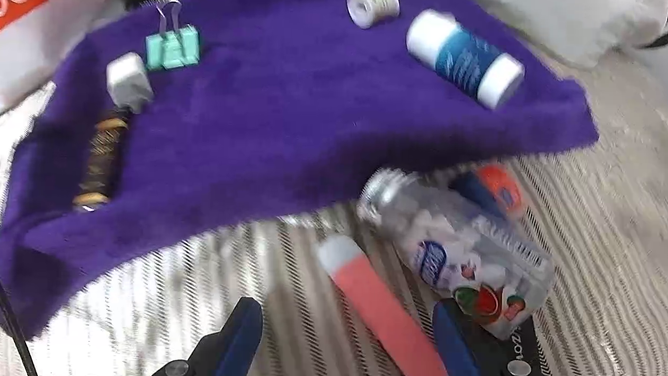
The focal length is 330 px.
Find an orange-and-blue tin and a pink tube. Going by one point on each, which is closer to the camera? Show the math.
Orange-and-blue tin: pixel (494, 185), depth ~ 14.3 cm
Pink tube: pixel (390, 317), depth ~ 12.1 cm
Comparison: 12.1 < 14.3
Closer to the camera: pink tube
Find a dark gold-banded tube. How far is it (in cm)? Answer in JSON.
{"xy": [98, 157], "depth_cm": 14.6}
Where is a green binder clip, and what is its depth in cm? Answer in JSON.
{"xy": [173, 47], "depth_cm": 19.0}
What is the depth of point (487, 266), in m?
0.10
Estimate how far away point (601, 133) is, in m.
0.20
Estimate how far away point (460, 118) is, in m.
0.14
